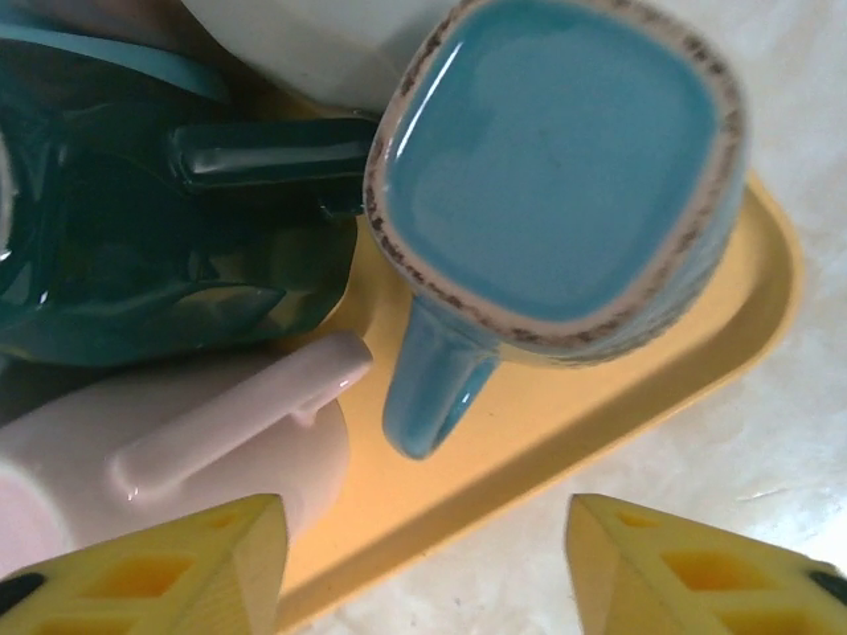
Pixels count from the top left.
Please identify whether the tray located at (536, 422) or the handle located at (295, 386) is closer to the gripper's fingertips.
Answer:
the handle
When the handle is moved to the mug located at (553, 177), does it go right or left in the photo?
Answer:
right
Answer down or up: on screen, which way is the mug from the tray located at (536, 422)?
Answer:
up
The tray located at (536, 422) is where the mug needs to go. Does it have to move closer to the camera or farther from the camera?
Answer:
farther
